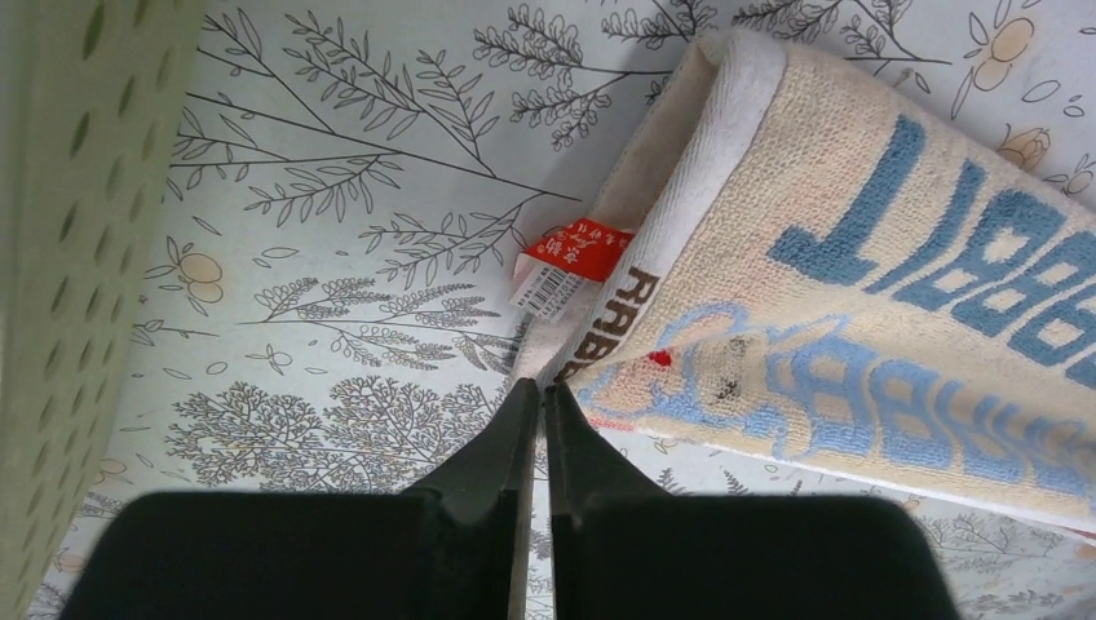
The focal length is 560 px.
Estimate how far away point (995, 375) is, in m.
0.210
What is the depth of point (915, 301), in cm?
16.9
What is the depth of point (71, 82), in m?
0.069
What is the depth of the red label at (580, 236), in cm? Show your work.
Real span: about 1.5 cm
Edges: (569, 271), (587, 218)
Span in pixels = sqrt((587 - 569)^2 + (271 - 218)^2) = 56 px
Depth = focal length * real span / span in pixels = 560 * 1.5 / 56 = 15.0 cm
